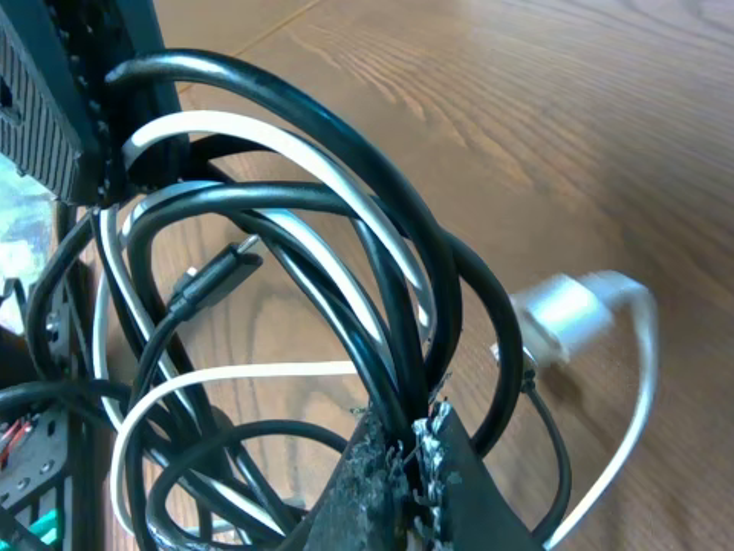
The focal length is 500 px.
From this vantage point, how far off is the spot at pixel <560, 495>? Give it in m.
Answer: 0.224 m, roughly.
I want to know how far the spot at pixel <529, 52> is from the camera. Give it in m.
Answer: I'd estimate 0.486 m.
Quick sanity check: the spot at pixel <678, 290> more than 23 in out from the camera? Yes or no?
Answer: No.
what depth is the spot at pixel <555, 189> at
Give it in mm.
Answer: Close to 356 mm.
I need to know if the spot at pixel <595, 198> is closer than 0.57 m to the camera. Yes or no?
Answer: Yes.
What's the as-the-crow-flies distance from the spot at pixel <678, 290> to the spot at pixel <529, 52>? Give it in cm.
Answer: They're about 31.9 cm apart.
